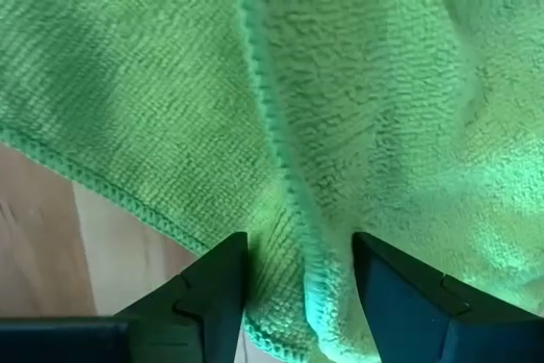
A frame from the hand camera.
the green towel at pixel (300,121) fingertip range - 41 millimeters
